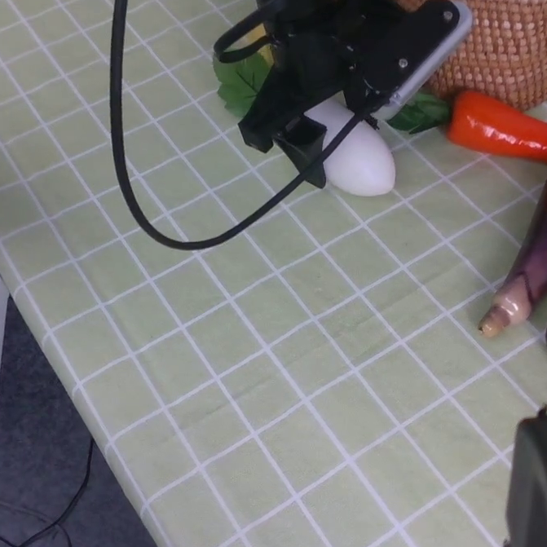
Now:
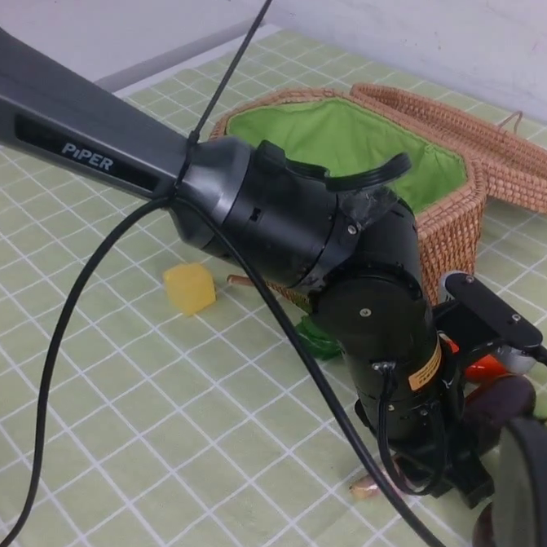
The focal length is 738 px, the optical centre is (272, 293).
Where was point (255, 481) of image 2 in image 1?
[326, 249]
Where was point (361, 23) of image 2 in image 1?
out of view
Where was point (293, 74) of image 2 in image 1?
out of view
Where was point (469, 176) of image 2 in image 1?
out of view
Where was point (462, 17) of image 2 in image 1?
out of view
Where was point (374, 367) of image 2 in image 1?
moved
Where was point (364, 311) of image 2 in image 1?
moved
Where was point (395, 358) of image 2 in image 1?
moved
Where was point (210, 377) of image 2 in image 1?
hidden
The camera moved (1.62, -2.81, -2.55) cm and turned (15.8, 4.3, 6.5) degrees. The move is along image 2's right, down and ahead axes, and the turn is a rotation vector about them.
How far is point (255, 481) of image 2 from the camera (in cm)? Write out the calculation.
Same point in image 1: (326, 249)
Lens distortion: small
With the camera's turn undone = (326, 249) rotated by (-15.8, -4.3, -6.5) degrees = (277, 452)
Shift in y = 452 - 481 = -29 px
Pixels from centre = 452 - 293 = 159 px
Depth = (focal length * move down - pixels from centre * move ahead) / shift = (738 * (-2.81) - 159 * (-2.55)) / (-29) = (-2073.78 - (-405.45)) / (-29) = -1668.33 / (-29) = 57.5 cm
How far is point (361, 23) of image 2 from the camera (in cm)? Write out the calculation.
Same point in image 1: out of view, so can't triangulate
Depth ≈ 105.3 cm
